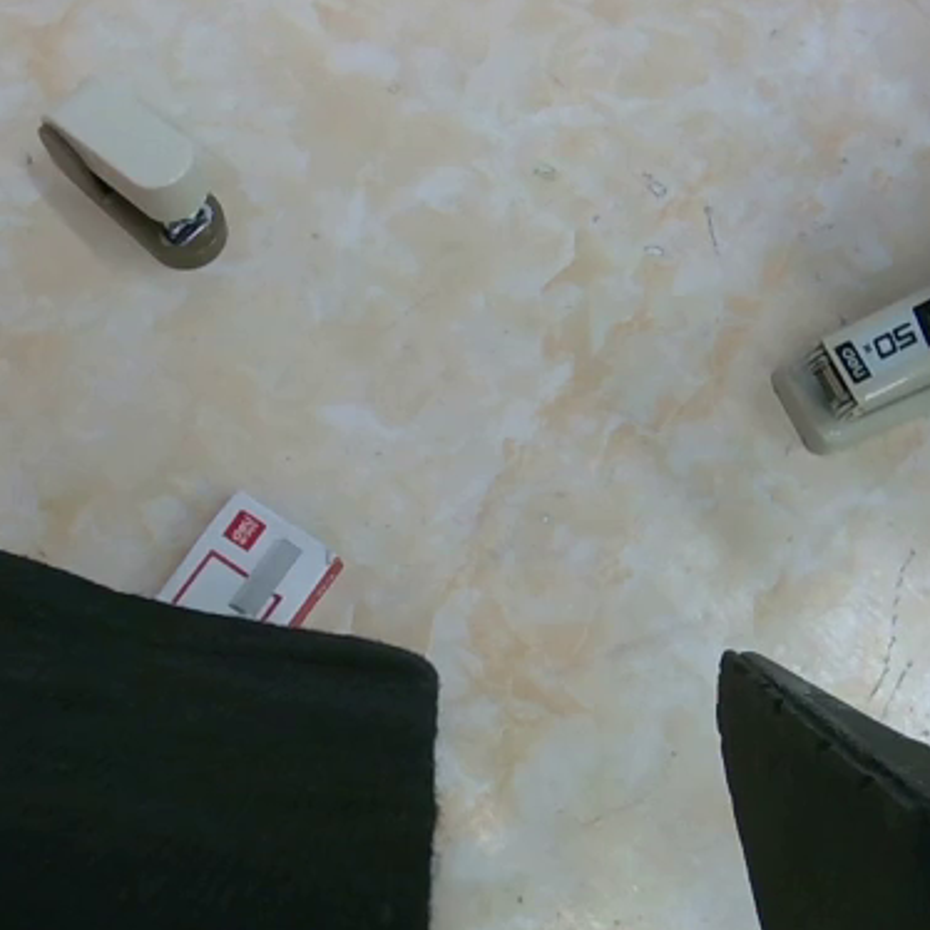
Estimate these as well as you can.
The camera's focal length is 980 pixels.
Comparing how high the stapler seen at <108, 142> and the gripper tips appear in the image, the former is higher.
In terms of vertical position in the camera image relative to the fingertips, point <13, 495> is further up.
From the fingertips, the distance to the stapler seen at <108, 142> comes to 22.5 cm.
